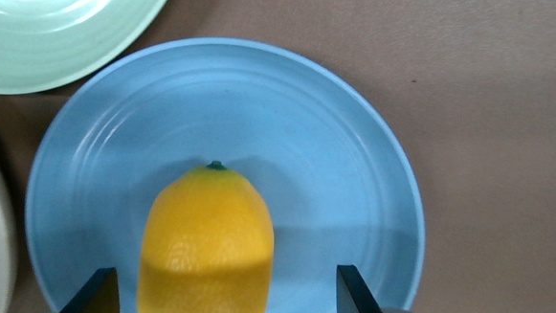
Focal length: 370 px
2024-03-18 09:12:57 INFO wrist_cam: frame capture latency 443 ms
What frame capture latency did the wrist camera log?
The logged frame capture latency was 443 ms.

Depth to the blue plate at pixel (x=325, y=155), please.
The blue plate at pixel (x=325, y=155) is at a depth of 180 mm.

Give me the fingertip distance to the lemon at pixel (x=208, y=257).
From the fingertips, the distance to the lemon at pixel (x=208, y=257) comes to 24 mm.

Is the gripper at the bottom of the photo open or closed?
The gripper is open, with its two dark tips spread apart.

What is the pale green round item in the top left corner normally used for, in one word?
Serving

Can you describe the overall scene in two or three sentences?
A yellow, lemon-like fruit rests on a round blue plate on a brown surface. Part of a pale green dish shows in the top left corner, and a sliver of another pale object is at the left edge. Two dark gripper tips poke in from the bottom of the view.

